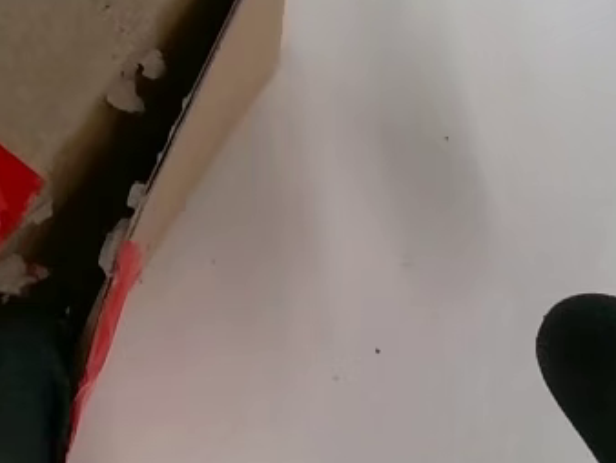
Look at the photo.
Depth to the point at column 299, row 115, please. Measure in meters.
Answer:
Approximately 0.152 m
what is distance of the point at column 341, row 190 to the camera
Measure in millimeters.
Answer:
Approximately 148 mm
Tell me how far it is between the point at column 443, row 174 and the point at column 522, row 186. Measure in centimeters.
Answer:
Approximately 1.6 cm
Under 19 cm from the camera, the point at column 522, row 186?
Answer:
Yes
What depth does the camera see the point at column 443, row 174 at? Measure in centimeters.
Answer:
Approximately 14.9 cm
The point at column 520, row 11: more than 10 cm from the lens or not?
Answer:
Yes
